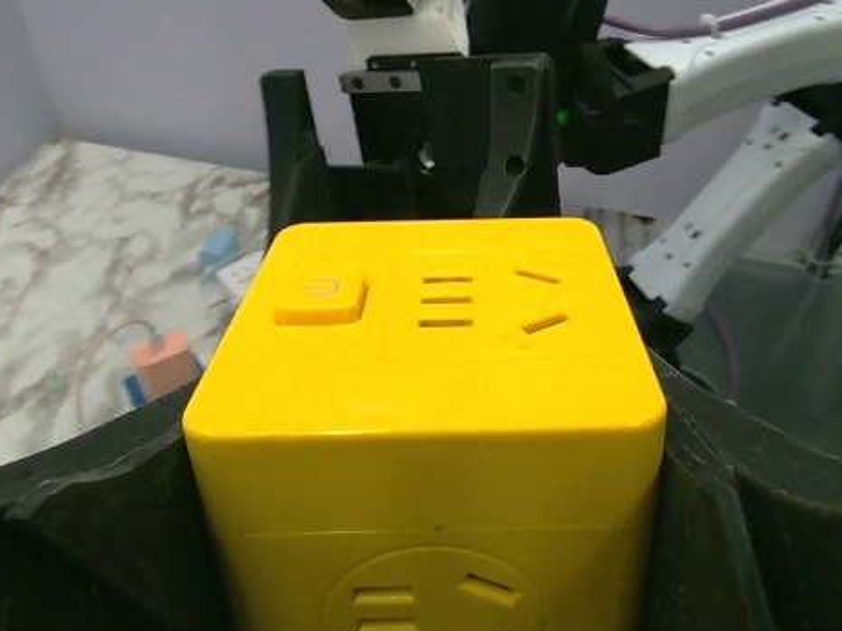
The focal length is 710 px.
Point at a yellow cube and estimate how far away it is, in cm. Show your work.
Pixel: (424, 420)
Opposite edges: (190, 450), (661, 450)
Size in the image = 661 - 190 = 471 px
Real size: about 5.6 cm
Depth = focal length * real size / size in the image = 710 * 5.6 / 471 = 8.4 cm
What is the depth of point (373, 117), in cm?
34.9
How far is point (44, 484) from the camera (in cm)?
7.0
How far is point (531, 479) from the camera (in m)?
0.085
